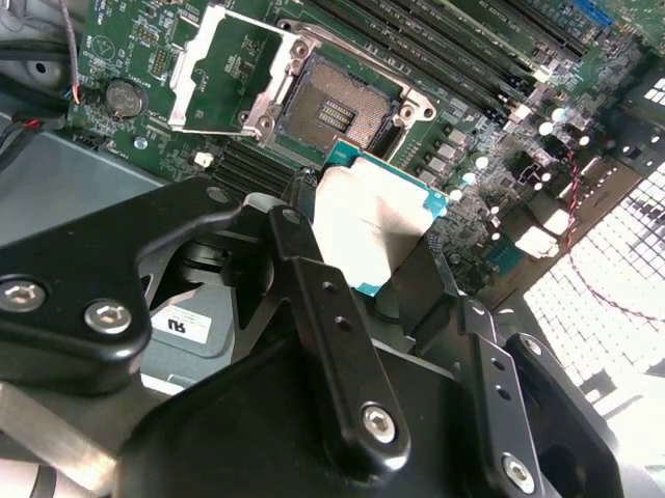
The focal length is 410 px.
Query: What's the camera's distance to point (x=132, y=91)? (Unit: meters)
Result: 0.234
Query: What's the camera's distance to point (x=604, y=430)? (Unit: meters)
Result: 0.094
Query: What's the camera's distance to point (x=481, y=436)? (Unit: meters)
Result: 0.074
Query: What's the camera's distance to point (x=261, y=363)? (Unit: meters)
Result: 0.073
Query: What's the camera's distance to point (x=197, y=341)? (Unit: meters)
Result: 0.192
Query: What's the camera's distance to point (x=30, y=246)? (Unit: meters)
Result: 0.067
